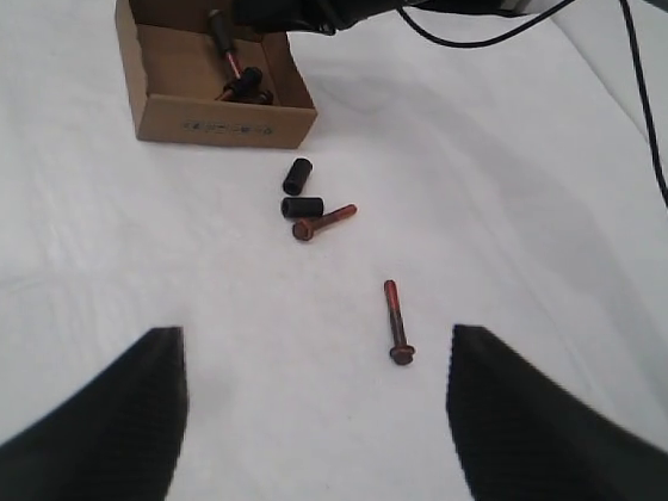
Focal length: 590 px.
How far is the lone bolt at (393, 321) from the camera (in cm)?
50.1
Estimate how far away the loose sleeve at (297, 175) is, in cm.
54.7
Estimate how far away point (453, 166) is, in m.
0.64
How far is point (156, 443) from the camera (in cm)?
10.0
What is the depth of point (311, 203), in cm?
50.9
